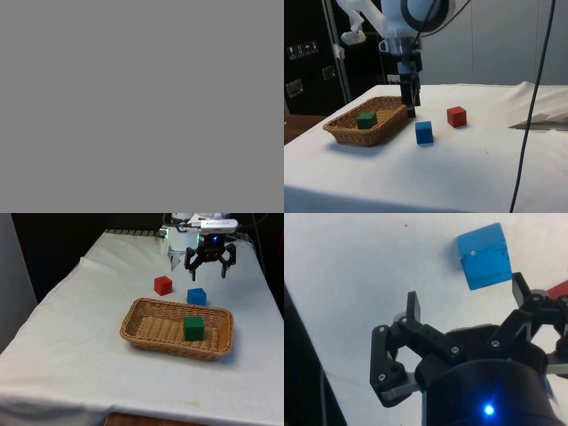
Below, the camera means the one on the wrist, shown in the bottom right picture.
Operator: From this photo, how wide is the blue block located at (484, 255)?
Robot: 4.9 centimetres
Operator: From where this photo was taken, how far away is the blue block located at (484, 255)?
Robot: 28.9 centimetres
